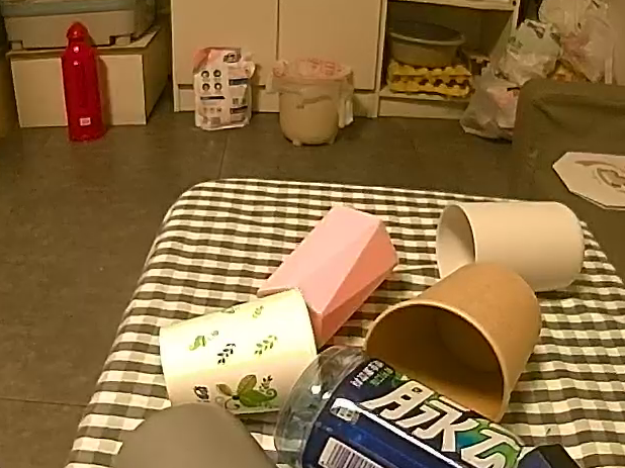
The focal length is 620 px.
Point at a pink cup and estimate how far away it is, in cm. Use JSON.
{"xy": [332, 267], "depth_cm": 39.9}
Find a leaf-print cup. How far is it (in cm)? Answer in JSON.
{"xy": [238, 355], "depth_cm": 32.3}
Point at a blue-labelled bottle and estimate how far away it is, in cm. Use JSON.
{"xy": [403, 464], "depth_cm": 26.0}
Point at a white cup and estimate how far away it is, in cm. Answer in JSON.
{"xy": [514, 242], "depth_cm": 41.5}
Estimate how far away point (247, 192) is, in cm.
58.3
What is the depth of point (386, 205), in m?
0.565
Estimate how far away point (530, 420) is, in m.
0.350
